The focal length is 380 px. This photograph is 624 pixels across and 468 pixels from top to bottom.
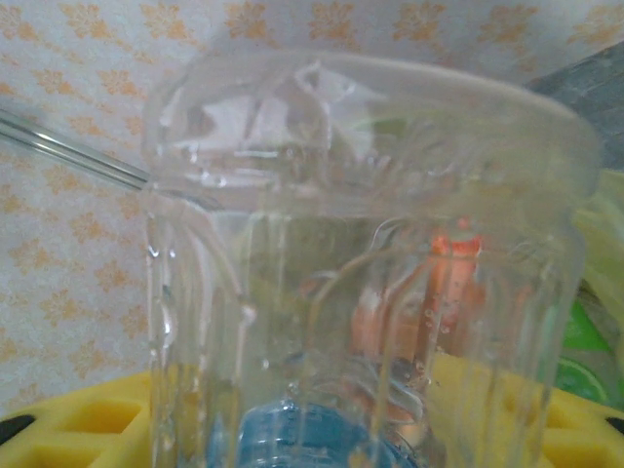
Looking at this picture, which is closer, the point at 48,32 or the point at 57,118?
the point at 48,32

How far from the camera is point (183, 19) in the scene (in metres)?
0.426

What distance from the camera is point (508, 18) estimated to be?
396 millimetres

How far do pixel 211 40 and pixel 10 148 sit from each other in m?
0.414

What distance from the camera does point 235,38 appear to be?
444 millimetres

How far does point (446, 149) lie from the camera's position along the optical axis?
25.6 cm

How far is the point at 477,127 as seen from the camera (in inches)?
10.47

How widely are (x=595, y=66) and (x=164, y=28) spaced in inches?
19.28

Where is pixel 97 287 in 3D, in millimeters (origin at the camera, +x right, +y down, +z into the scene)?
(-381, 98, 661)

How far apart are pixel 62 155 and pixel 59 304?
25.3cm

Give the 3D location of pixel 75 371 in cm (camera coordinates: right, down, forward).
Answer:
(-38.7, 22.7, 60.8)

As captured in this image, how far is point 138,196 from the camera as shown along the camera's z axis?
74.9 cm

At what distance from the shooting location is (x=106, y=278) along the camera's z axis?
2.207ft

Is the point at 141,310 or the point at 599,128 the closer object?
the point at 599,128

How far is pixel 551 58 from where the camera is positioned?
0.436 m

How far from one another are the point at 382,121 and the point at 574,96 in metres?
0.297

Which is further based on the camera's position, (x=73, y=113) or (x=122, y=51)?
(x=73, y=113)
